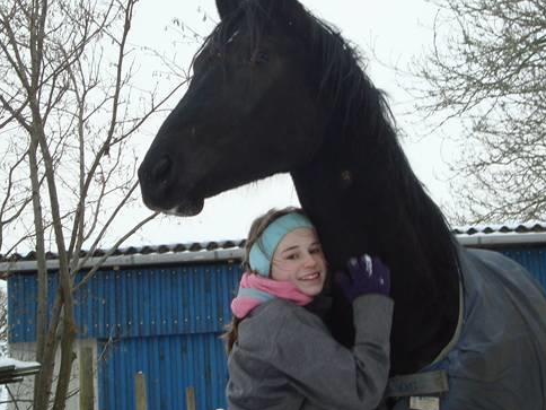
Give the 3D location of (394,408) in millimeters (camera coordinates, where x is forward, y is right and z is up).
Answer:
(2236, 300, -501)

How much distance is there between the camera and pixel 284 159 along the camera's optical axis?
89.9 inches

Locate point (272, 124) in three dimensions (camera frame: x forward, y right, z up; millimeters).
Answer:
(2264, -1, 201)

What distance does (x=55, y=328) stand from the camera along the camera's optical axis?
7.78 metres

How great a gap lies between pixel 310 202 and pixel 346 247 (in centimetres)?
16

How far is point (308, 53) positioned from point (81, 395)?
192 inches

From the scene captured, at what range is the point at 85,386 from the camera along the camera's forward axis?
6.62m

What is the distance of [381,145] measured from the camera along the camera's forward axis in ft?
7.61

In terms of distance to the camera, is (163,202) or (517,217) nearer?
(163,202)

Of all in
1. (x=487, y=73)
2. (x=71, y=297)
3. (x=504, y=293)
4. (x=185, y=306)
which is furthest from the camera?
(x=185, y=306)

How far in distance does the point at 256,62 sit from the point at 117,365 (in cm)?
993

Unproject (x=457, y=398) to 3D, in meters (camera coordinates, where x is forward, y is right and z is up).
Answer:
(2.16, 0.44, -0.46)

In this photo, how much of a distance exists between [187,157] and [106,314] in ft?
32.4

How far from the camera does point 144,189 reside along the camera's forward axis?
2.15 metres

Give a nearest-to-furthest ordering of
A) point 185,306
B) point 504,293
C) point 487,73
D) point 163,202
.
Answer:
point 163,202
point 504,293
point 487,73
point 185,306

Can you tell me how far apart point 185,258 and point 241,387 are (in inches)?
360

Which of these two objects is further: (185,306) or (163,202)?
(185,306)

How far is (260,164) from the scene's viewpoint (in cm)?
227

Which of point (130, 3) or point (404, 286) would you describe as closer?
point (404, 286)

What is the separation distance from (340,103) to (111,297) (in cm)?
981

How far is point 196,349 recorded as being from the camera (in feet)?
38.4

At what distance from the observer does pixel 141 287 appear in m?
11.8

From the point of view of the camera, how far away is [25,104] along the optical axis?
7.85 metres
